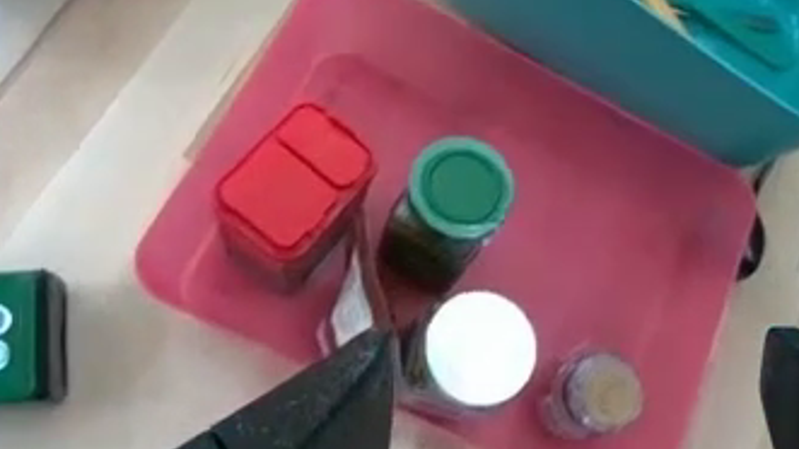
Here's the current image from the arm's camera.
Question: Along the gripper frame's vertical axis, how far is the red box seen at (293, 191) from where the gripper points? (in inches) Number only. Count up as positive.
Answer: -1.7

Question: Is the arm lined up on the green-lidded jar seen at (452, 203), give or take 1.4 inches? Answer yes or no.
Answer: no

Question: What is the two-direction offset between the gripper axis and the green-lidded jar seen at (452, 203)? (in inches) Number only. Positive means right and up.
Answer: [-1.4, -1.8]

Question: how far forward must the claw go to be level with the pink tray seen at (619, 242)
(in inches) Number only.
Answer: 12.9

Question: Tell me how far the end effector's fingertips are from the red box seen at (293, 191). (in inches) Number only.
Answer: 9.6

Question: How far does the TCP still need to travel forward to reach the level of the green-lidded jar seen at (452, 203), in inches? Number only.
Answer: 8.1

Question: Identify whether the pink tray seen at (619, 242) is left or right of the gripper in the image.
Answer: right

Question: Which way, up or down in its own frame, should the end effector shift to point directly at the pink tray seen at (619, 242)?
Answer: down

